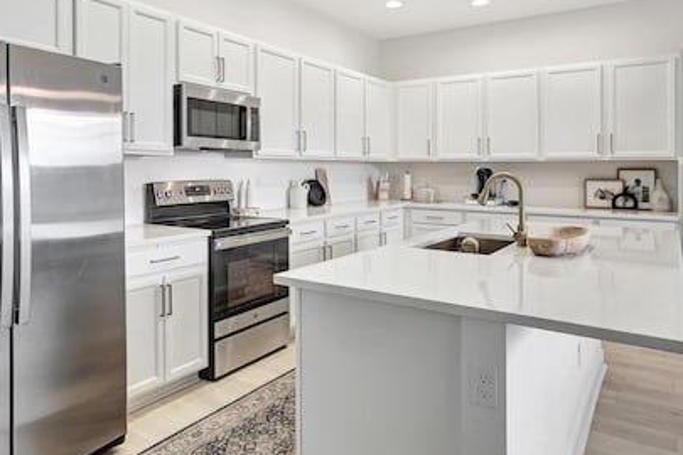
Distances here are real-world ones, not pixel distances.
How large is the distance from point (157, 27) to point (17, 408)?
7.05ft

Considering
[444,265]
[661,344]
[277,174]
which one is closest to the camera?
[661,344]

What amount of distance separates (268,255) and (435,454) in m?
2.11

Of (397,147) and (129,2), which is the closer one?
(129,2)

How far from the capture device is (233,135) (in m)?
3.53

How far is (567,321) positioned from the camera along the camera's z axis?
1321mm

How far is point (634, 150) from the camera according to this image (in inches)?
176

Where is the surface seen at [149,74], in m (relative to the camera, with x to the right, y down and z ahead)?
(-1.14, -0.91, 2.93)

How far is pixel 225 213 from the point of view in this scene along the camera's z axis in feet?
12.7

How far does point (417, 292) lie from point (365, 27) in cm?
457

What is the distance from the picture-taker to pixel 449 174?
571 cm

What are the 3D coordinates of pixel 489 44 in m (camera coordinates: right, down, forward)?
(1.55, -1.93, 5.33)

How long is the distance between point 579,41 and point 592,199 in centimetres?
152

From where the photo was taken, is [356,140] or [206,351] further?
[356,140]

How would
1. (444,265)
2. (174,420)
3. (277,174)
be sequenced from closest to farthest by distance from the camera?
(444,265) → (174,420) → (277,174)

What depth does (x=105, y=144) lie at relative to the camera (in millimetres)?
2220

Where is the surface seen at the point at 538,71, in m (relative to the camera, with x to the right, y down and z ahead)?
(1.84, -1.47, 4.79)

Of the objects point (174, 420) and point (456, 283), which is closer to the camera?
point (456, 283)

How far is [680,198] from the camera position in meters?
4.22

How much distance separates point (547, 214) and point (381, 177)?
78.2 inches

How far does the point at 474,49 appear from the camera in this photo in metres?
5.42

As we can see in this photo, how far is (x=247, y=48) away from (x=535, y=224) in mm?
2318

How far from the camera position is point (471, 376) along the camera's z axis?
1479 millimetres
